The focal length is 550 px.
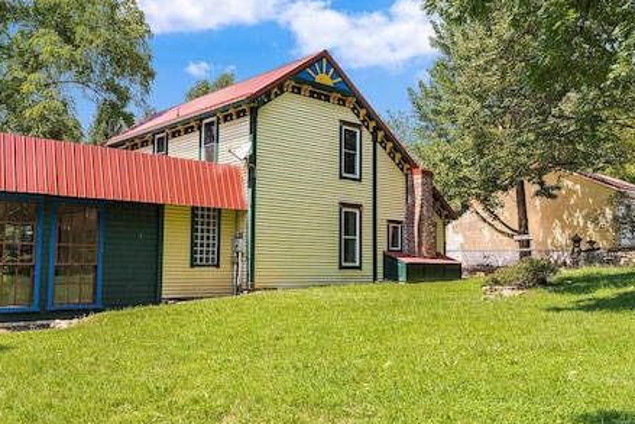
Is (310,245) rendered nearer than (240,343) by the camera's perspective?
No

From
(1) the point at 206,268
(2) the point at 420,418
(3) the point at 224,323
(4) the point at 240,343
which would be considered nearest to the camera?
(2) the point at 420,418

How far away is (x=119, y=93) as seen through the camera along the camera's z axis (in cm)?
2431

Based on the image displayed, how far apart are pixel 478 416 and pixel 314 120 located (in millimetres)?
12669

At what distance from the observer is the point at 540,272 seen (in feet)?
42.4

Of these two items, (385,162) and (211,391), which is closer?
(211,391)

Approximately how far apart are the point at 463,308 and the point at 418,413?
5.36 m

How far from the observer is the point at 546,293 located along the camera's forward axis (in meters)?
12.1

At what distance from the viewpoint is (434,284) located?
16.6 metres

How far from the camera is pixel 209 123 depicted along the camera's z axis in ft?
53.8

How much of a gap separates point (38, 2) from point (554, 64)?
21.1 m

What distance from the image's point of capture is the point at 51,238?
455 inches

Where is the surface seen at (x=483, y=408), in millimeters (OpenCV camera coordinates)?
(1457, 1737, 5035)

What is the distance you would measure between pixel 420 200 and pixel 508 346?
12.3 meters

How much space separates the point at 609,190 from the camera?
2692 cm

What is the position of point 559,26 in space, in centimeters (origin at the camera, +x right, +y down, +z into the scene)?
(384, -297, 912)

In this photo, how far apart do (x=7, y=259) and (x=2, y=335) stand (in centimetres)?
219

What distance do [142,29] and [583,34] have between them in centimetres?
2064

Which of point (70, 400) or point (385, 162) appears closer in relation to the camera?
point (70, 400)

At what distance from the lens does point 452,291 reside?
13804 millimetres

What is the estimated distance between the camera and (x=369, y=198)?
18.1 meters

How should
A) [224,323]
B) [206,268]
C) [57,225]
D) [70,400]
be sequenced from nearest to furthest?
[70,400] < [224,323] < [57,225] < [206,268]

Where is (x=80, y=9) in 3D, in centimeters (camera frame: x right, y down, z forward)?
(-1048, -894, 2341)
